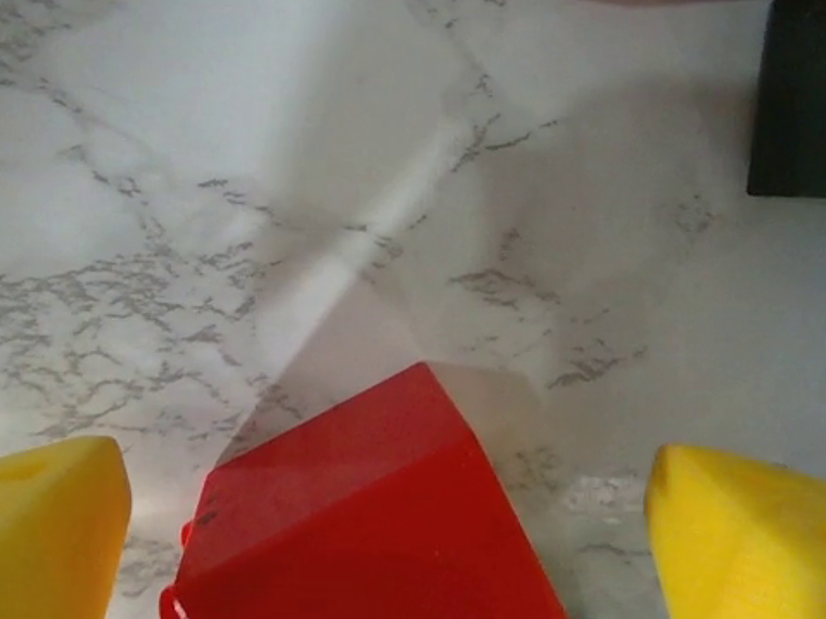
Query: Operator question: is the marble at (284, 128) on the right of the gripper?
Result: nope
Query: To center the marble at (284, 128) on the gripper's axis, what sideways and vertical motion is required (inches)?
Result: Shift 0.6 in left and 1.6 in up.
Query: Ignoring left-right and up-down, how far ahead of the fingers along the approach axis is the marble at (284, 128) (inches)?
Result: Still 1.1 in.
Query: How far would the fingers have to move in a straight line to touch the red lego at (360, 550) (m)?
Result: I estimate 0.020 m.
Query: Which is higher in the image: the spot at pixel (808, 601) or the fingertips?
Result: The fingertips are higher in the image.
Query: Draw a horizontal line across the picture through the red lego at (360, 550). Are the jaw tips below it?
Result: Nope.
